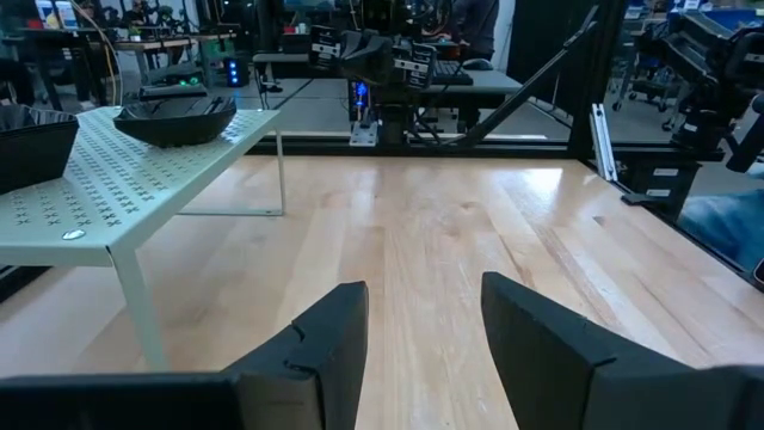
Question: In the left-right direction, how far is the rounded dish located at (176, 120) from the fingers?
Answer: Left: 17.1 cm

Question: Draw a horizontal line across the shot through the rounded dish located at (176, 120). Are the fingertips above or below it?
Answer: Below

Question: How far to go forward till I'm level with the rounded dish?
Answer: Approx. 20.5 cm

